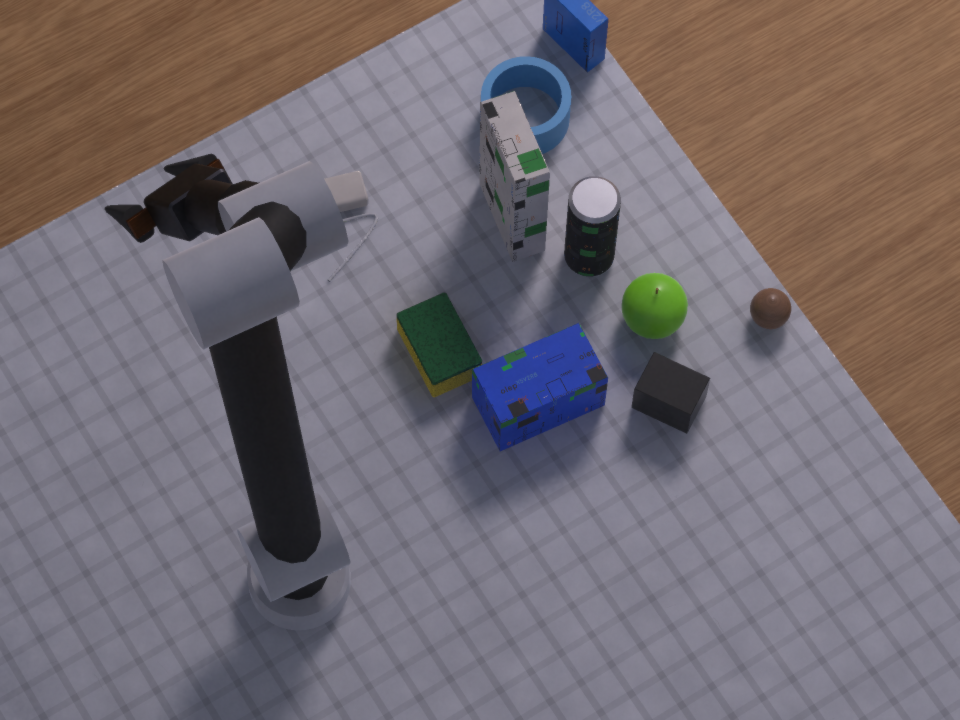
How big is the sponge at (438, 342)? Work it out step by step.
Physical size: about 9.4 cm
Edge pixels: (418, 304), (460, 384)
Apparent size = sqrt((460 - 418)^2 + (384 - 304)^2) = 90 px
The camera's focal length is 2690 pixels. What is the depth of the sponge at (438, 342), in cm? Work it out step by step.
Depth = focal length * physical size / apparent size = 2690 * 9.4 / 90 = 281.0 cm
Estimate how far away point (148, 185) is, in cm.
285.5
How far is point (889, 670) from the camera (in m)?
2.65
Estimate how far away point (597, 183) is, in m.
2.71
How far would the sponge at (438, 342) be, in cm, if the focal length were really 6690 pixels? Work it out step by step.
Depth = focal length * physical size / apparent size = 6690 * 9.4 / 90 = 698.7 cm
